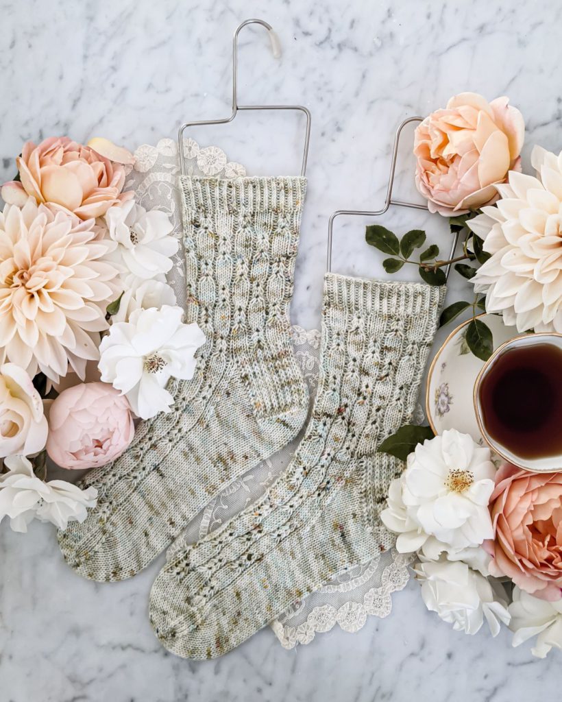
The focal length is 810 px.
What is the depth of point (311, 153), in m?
0.604
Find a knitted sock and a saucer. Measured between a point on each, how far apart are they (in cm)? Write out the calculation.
Knitted sock: pixel (222, 382), depth ~ 60.2 cm
Saucer: pixel (459, 380), depth ~ 57.2 cm
Gap across the image ~ 16.9 cm
Depth gap = 60.2 - 57.2 = 3.0 cm
Straight-line distance = sqrt(gap across the image**2 + depth gap**2) = sqrt(16.9**2 + 3.0**2) = 17.2 cm
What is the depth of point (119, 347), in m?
0.536
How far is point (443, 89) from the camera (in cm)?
59.6
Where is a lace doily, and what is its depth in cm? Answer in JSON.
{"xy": [258, 479], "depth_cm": 60.3}
